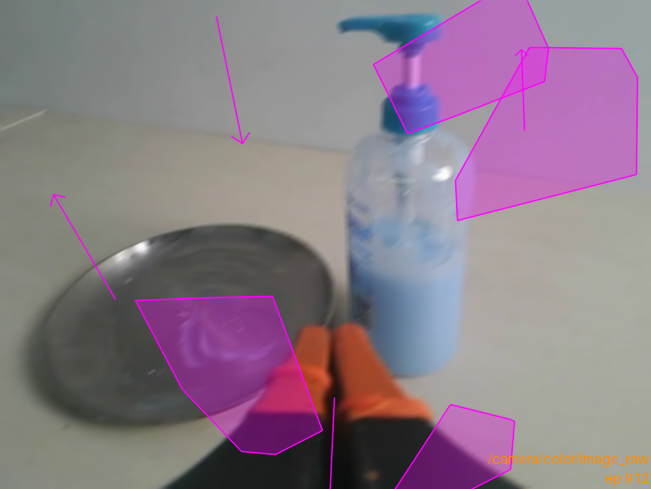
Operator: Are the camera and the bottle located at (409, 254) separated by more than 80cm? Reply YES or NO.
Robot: NO.
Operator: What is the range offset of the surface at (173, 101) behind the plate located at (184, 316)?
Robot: 39cm.
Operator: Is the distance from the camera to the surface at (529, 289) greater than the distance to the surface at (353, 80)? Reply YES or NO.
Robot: NO.
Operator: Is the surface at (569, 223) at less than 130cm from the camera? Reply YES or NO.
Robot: YES.
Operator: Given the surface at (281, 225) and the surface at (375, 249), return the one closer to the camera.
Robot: The surface at (375, 249).
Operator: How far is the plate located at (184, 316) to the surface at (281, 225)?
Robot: 17cm.
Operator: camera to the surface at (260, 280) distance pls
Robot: 51cm.
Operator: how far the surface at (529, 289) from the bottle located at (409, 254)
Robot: 20cm.
